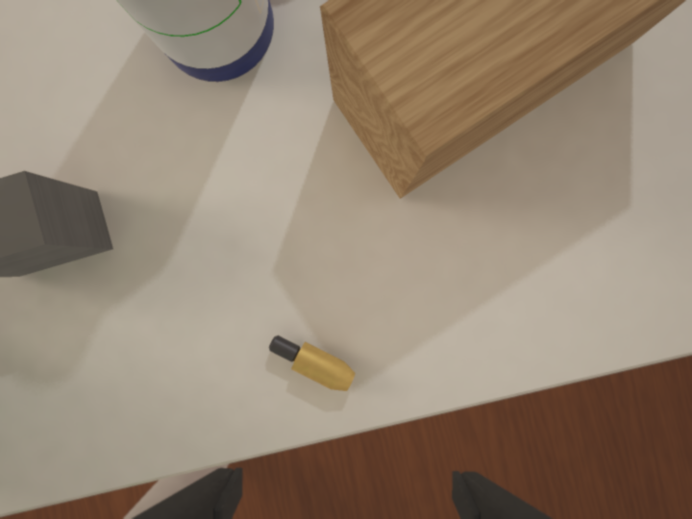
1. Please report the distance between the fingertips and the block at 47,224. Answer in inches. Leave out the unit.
5.9
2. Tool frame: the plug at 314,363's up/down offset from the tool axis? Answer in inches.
up 0.7
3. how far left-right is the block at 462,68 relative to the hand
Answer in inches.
right 1.4
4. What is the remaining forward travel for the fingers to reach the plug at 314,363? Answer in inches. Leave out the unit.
2.7
